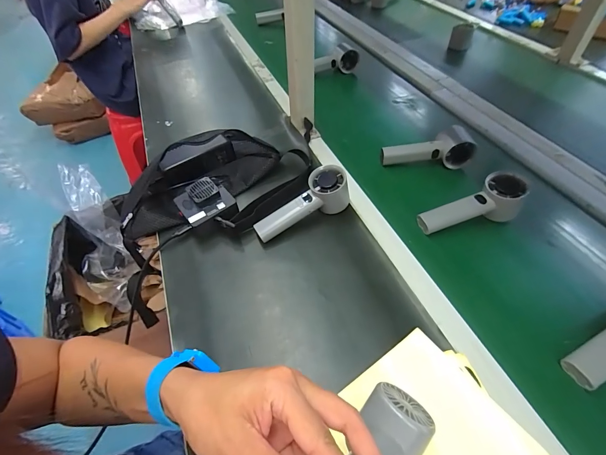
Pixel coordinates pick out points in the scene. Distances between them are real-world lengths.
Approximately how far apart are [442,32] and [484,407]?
986 millimetres

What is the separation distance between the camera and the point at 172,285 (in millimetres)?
440

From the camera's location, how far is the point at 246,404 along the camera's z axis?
18.4 centimetres

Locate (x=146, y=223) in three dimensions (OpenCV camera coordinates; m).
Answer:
(-0.245, -0.006, 0.488)

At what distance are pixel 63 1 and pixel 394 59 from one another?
1024mm

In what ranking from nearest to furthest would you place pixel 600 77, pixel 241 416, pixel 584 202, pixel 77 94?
pixel 241 416 → pixel 584 202 → pixel 600 77 → pixel 77 94

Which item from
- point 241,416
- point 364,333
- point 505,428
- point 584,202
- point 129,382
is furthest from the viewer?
point 584,202

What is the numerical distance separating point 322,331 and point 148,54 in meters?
1.072

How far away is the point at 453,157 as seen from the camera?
55.2 cm

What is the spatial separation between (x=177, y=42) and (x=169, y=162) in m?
0.803

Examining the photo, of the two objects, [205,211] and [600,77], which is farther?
[600,77]

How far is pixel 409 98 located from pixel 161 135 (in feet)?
1.892

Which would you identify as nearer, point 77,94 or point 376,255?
point 376,255

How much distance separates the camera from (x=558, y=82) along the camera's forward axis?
0.805m

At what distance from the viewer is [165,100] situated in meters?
0.804

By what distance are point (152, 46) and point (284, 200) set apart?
96.4cm

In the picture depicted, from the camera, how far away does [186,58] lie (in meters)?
0.993

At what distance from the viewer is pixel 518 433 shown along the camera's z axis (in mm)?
283

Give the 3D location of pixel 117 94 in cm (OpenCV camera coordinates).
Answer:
(-66.2, -47.5, 111.1)

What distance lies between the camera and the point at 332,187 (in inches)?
18.30

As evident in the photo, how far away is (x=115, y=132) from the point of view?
137.5 centimetres

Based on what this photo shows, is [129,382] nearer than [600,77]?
Yes

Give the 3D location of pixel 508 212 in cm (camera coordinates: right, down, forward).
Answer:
(30.1, -2.2, 45.6)
